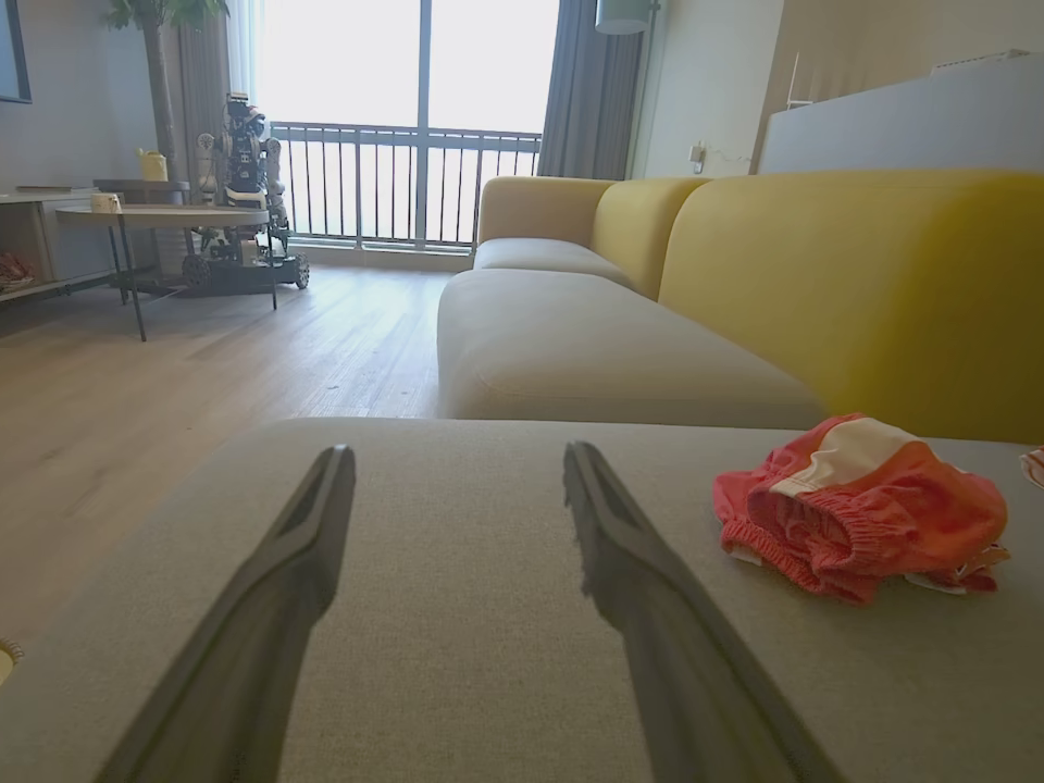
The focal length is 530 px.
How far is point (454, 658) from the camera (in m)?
0.280
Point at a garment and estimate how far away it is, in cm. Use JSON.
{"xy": [854, 512], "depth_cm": 29.6}
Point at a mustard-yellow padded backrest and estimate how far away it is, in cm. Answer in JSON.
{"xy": [931, 289], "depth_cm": 70.5}
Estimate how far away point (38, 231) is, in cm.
209.7
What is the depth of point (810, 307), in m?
0.938
